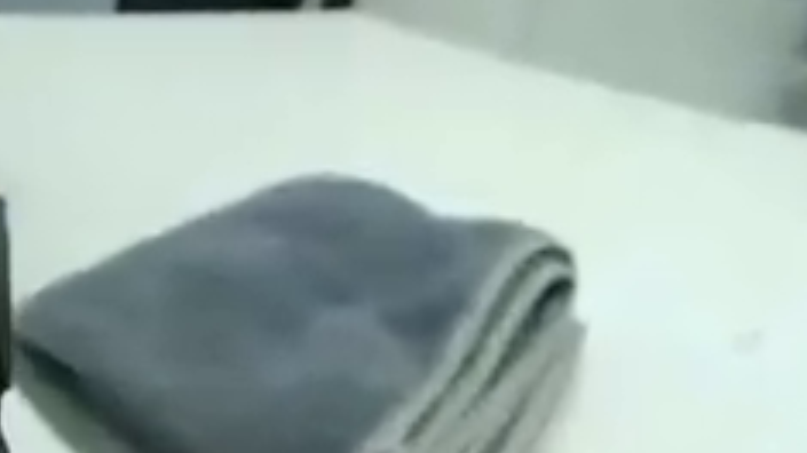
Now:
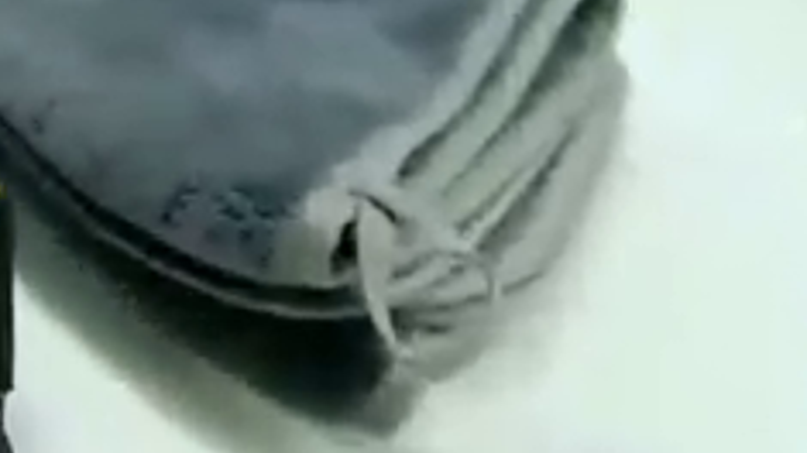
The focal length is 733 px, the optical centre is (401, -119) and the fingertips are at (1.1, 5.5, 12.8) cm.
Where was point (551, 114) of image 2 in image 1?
[514, 382]
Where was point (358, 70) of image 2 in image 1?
[369, 365]
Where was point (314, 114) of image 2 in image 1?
[342, 403]
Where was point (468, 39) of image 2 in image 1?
[452, 335]
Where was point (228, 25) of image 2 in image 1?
[269, 333]
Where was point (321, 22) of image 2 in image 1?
[339, 322]
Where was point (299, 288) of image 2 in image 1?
out of view
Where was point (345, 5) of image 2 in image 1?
[357, 306]
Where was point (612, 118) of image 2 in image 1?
[568, 371]
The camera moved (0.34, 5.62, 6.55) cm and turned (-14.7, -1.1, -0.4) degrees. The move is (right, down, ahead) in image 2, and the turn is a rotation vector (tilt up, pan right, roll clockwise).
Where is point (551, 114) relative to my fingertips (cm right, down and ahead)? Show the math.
Same point in image 1: (514, 382)
Lens distortion: too large to triangulate
Estimated depth ≈ 19.0 cm
Right of the camera ≈ 4.1 cm
Down from the camera ≈ 6.4 cm
Offset = (right, down, depth) - fingertips = (4.1, 6.4, 19.0) - (1.1, 5.5, 12.8) = (3.0, 0.9, 6.2) cm
Between the fingers? no
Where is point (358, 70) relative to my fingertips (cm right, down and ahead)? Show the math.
Same point in image 1: (369, 365)
Lens distortion: too large to triangulate
Estimated depth ≈ 16.9 cm
Right of the camera = (x - centre x) * depth / focal length = (358 - 401) * 16.9 / 733 = -1.0 cm
Down from the camera = (y - centre y) * depth / focal length = (70 - (-119)) * 16.9 / 733 = 4.4 cm
Offset = (right, down, depth) - fingertips = (-1.0, 4.4, 16.9) - (1.1, 5.5, 12.8) = (-2.1, -1.1, 4.1) cm
Between the fingers? no
